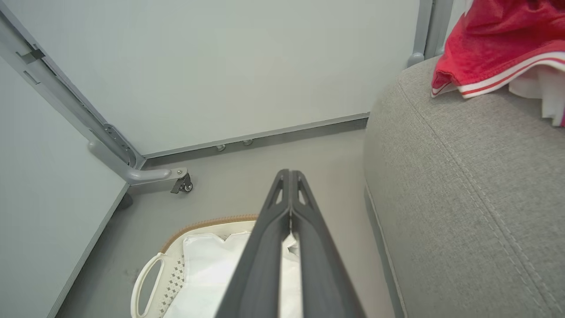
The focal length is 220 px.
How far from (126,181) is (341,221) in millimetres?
693

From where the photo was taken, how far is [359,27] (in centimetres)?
51.9

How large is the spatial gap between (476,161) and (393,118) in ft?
0.426

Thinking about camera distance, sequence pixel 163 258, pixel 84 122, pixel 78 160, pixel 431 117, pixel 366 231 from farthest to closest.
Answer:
pixel 84 122
pixel 78 160
pixel 366 231
pixel 163 258
pixel 431 117

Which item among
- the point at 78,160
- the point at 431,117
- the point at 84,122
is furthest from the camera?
the point at 84,122

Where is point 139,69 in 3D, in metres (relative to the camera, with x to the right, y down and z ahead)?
(-0.396, -0.246, 0.589)

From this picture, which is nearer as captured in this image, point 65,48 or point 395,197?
point 395,197

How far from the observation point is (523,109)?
0.633ft

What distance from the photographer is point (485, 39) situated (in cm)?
21.5

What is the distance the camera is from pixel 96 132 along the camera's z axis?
68.5cm

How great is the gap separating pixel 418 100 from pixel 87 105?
0.874m

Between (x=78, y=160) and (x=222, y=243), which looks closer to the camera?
(x=222, y=243)

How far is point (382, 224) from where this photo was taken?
0.361 m

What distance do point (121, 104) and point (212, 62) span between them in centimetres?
34.0

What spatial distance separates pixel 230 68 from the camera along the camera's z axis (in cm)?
58.9

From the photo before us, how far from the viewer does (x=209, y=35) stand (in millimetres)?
533

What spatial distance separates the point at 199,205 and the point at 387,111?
1.948 ft

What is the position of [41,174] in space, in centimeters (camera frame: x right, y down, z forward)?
(-57.0, 3.9, 48.6)

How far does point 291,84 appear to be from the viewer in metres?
0.621

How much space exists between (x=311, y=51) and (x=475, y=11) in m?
0.395

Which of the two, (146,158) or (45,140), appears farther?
(146,158)

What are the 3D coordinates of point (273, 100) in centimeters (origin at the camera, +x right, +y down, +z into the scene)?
(-2.6, -17.4, 65.8)

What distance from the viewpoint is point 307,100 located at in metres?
0.657
